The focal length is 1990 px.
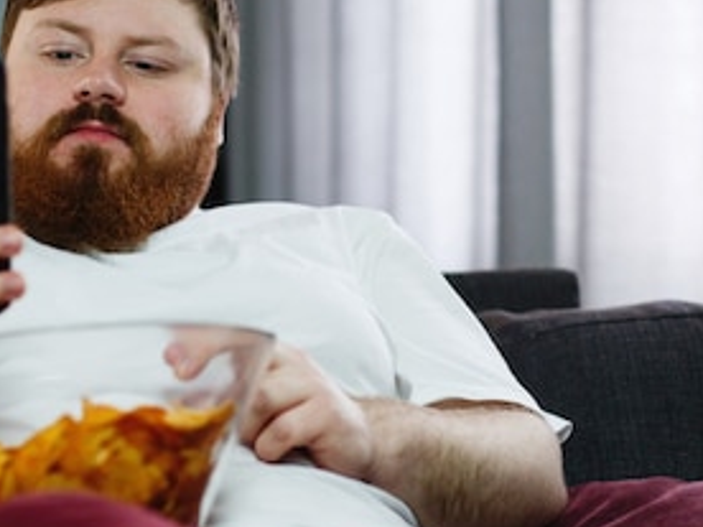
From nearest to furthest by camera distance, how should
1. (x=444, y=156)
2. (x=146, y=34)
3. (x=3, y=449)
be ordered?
1. (x=3, y=449)
2. (x=146, y=34)
3. (x=444, y=156)

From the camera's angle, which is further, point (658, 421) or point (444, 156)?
point (444, 156)

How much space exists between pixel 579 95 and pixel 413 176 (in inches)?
20.2

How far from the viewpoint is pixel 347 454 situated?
1467 millimetres

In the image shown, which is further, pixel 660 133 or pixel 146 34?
pixel 660 133

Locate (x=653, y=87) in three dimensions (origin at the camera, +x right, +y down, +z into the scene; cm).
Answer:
(36, -21, 238)

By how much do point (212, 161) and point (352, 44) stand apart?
145 cm

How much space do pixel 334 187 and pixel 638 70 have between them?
3.33 ft

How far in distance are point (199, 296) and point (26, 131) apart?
8.1 inches

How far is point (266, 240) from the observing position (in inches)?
68.5

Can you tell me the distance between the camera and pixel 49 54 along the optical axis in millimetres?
1686

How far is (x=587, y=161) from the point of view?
8.20 feet

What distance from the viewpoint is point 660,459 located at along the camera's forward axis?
1.74m

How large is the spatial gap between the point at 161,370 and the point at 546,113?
150 centimetres

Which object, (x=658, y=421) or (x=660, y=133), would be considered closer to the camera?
(x=658, y=421)

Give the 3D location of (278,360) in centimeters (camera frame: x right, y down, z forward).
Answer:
(-5, 7, 146)

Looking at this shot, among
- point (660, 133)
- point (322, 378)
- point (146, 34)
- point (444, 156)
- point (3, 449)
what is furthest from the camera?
point (444, 156)

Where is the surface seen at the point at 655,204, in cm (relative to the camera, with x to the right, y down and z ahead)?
(36, -7, 239)

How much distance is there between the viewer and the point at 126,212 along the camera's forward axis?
1.67 metres

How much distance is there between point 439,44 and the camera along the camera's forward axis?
2960 millimetres

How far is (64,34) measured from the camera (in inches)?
66.6

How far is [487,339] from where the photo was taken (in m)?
1.71

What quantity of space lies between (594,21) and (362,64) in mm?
796
